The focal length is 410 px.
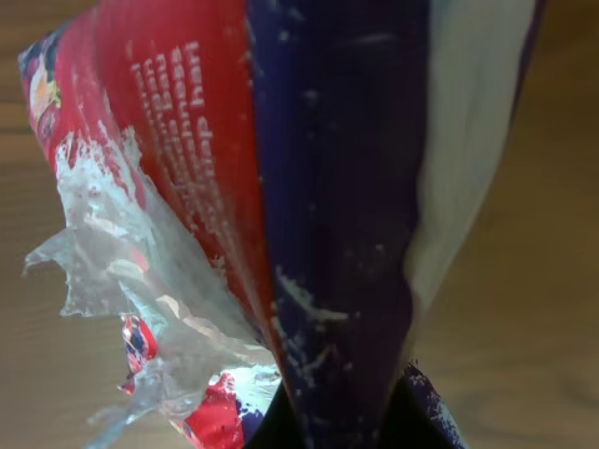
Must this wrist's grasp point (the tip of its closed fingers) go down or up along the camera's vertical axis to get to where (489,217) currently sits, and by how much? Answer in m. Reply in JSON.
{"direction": "up", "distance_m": 0.038}

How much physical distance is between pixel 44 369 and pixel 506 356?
0.283m

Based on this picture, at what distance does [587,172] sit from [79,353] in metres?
0.316

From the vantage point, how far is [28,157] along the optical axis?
0.721ft

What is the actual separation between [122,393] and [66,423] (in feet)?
0.133

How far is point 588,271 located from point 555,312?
0.032 metres

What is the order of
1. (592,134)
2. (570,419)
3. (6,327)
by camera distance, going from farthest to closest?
(570,419), (6,327), (592,134)

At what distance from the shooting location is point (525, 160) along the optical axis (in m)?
0.221

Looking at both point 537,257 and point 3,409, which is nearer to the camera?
point 537,257

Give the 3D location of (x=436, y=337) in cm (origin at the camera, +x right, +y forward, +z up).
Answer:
(8.6, 24.7, -7.1)

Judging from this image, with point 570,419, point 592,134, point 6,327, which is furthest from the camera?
point 570,419

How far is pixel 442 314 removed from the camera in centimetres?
24.3

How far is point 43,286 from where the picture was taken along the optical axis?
9.32 inches

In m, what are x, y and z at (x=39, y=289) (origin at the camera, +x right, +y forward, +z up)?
(-0.145, 0.237, -0.037)

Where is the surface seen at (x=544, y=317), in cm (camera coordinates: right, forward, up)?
(15.6, 24.4, -5.9)

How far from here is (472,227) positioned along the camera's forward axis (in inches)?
9.07

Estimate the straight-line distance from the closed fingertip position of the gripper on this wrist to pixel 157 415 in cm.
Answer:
20.6

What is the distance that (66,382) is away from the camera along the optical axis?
25.1 centimetres

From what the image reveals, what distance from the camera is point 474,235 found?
0.759 feet

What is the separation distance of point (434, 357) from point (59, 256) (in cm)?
22.6

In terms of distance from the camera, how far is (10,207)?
22.6cm

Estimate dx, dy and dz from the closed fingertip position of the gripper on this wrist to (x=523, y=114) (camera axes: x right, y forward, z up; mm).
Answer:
(117, 120, 96)

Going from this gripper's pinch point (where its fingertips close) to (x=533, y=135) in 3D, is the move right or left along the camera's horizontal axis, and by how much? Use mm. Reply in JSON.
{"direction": "right", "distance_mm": 125}

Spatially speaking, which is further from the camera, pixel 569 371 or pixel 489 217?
pixel 569 371

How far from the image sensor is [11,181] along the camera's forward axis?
0.223 metres

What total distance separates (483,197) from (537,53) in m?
0.082
